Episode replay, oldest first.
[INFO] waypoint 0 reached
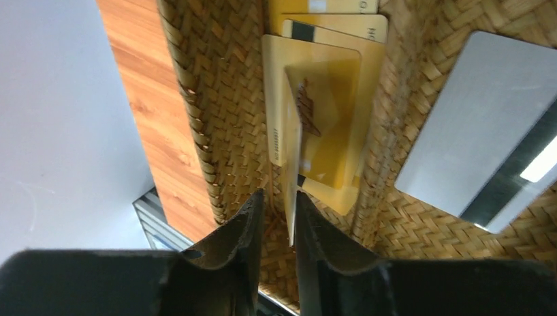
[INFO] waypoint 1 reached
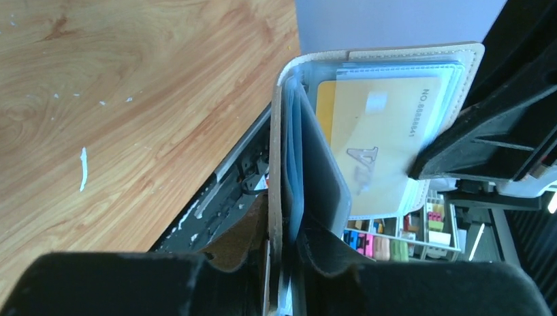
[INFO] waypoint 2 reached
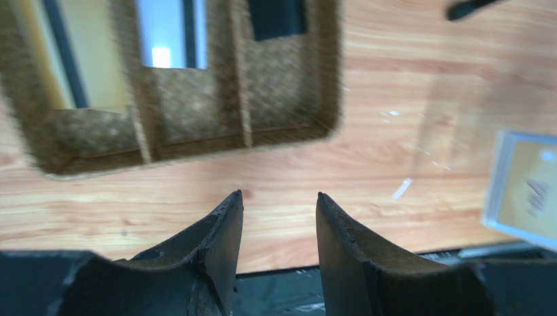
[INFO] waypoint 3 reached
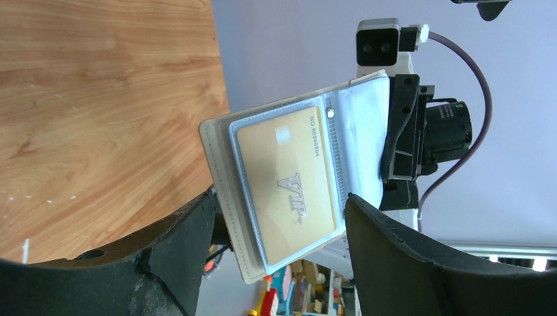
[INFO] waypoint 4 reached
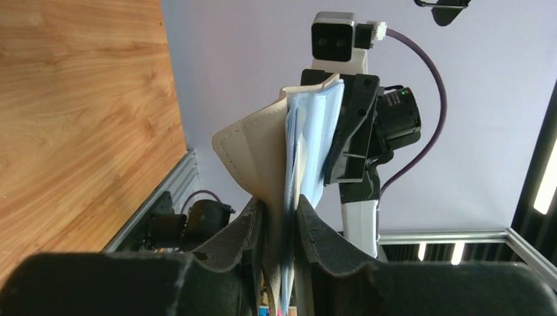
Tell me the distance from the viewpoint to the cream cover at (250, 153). 0.123 m
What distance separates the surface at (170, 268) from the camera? 0.033 m
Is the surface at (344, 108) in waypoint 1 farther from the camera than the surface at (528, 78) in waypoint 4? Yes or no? No
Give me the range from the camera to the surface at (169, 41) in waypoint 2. 0.265 m
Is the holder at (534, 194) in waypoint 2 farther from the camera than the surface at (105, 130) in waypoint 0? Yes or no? No
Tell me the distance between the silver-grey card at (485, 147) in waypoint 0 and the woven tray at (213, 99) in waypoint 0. 0.125 m
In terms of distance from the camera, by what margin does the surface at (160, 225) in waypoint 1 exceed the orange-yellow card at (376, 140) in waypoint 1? 0.167 m
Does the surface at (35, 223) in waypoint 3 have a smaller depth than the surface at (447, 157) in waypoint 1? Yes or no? No
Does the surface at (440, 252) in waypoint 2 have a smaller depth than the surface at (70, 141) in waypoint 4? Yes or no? No
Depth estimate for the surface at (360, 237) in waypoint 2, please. 0.089 m
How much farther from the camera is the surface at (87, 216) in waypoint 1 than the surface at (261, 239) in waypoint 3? 0.062 m
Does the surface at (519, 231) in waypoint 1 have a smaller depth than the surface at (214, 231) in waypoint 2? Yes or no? No
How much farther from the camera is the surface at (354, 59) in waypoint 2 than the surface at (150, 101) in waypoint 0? 0.047 m
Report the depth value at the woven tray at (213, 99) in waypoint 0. 0.142 m
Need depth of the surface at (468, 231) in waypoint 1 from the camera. 4.076 m
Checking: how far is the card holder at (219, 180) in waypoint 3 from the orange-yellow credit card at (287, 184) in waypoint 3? 0.040 m
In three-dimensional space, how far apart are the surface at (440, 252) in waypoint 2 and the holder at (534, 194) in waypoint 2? 0.214 m
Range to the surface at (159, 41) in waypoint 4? 0.621 m
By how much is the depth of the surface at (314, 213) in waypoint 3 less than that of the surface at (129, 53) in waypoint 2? 0.049 m
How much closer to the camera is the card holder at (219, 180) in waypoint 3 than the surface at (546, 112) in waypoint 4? 0.566 m
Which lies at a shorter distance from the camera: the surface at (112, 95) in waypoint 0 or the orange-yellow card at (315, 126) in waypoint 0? The orange-yellow card at (315, 126) in waypoint 0
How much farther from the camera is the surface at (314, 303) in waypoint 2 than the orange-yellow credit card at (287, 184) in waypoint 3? 0.252 m
